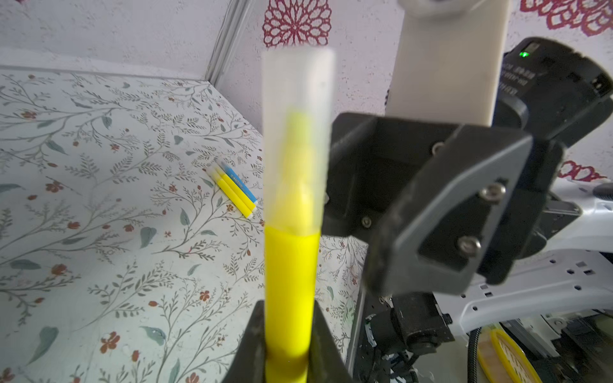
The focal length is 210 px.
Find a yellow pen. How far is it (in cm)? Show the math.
Location: (224, 186)
Opposite edges: (208, 168), (250, 216)
Span in the image = √((250 - 208)² + (216 - 168)²) = 64 px
True span ≈ 12.9 cm
Depth = focal length · true span / span in the image = 210 · 12.9 / 64 = 42.3 cm
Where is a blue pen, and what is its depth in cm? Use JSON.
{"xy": [222, 164], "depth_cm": 47.2}
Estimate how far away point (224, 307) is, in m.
0.296
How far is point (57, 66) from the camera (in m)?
0.400
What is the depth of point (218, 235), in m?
0.360
